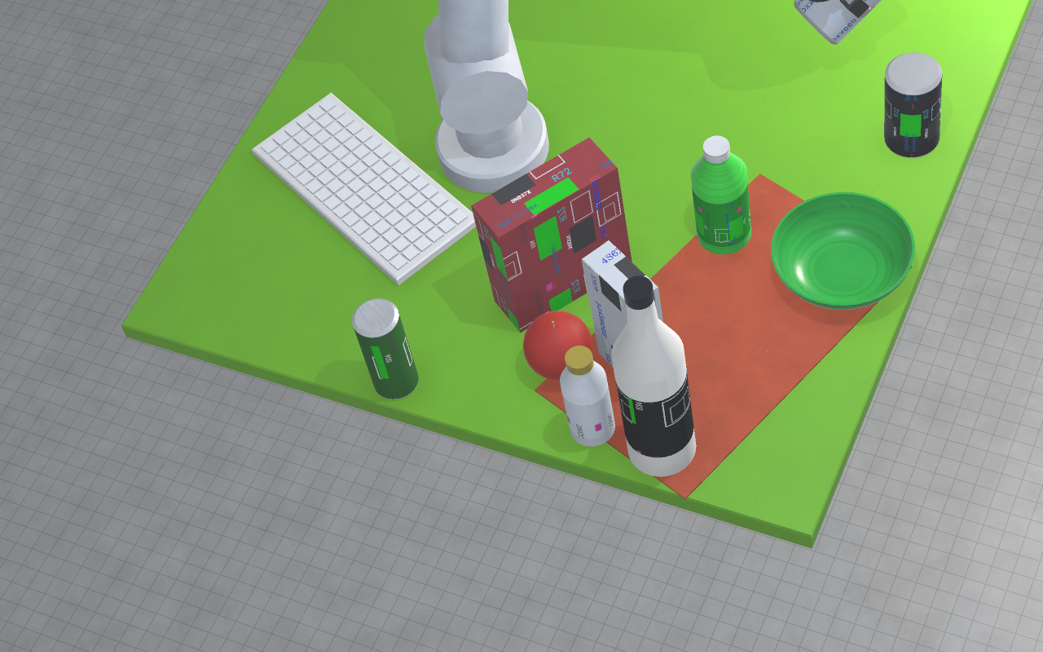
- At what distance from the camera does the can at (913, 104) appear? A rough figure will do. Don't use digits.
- Eight feet
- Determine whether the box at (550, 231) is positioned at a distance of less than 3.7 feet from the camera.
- No
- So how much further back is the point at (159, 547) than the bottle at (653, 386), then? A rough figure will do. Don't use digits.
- Four feet
